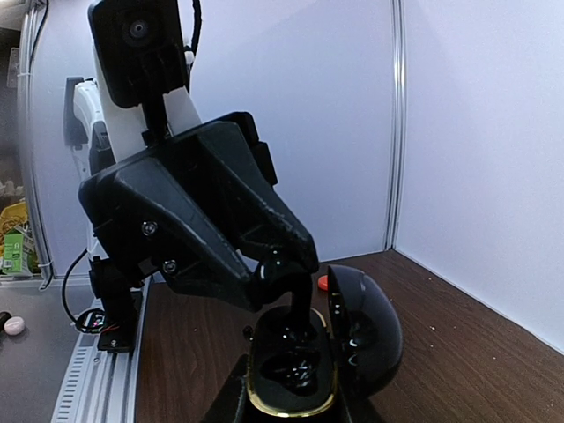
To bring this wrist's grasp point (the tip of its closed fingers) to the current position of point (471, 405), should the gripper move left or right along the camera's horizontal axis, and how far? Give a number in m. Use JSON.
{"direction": "right", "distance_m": 0.267}

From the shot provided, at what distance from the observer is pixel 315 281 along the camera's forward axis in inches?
27.57

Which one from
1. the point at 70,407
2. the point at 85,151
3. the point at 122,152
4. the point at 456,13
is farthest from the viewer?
the point at 456,13

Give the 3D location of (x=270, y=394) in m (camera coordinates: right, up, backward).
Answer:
(-0.004, -0.045, -0.063)

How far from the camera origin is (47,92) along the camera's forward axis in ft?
1.69

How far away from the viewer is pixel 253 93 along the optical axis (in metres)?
0.69

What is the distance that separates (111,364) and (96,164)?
35.0 cm

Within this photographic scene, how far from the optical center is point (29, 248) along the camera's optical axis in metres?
0.61

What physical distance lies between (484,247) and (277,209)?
0.68 metres

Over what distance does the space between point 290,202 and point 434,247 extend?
41.7 cm

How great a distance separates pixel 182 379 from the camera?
0.38 metres

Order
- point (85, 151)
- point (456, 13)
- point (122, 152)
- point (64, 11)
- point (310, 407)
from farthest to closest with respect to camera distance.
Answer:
point (456, 13)
point (64, 11)
point (85, 151)
point (122, 152)
point (310, 407)

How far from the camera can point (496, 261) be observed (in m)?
0.55

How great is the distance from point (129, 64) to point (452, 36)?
79.1 centimetres

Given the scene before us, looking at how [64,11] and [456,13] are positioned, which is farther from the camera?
[456,13]

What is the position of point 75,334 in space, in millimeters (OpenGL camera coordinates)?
(-401, -237, -436)

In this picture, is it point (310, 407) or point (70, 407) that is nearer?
point (310, 407)

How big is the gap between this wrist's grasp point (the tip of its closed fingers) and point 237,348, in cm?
42.3

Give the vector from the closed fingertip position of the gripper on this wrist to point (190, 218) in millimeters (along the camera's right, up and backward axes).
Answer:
(-33, 52, -2)

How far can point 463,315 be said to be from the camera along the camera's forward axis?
20.79 inches

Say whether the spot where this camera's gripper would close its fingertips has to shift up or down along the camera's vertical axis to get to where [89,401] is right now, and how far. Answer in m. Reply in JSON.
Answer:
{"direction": "down", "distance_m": 0.220}

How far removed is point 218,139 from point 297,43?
691mm

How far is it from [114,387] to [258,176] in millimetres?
437

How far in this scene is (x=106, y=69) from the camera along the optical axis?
9.4cm

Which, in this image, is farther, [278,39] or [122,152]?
[278,39]

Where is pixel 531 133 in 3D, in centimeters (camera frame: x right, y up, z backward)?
(49.7, 15.4, -44.8)

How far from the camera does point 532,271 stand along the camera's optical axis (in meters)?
0.46
